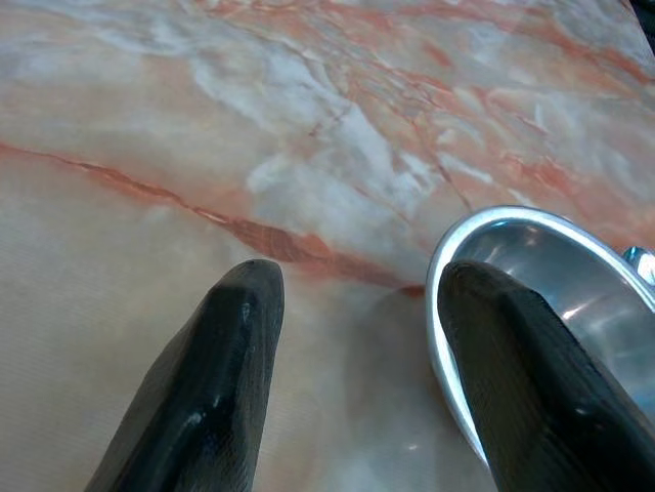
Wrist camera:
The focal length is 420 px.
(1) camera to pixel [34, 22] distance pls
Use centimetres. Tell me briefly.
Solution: From where the picture was taken, pixel [34, 22] is about 21.6 centimetres away.
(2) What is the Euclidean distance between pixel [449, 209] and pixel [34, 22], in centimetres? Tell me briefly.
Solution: Measured in 3D, the distance from pixel [449, 209] to pixel [34, 22] is 24.4 centimetres.
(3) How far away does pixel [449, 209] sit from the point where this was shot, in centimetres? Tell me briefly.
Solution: The distance from the camera to pixel [449, 209] is 23.2 centimetres.
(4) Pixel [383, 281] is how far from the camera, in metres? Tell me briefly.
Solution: Relative to the camera, pixel [383, 281] sits at a depth of 0.190 metres.
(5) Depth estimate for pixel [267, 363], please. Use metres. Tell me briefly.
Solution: The depth of pixel [267, 363] is 0.081 metres.
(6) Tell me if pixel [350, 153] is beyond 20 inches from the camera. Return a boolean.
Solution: false
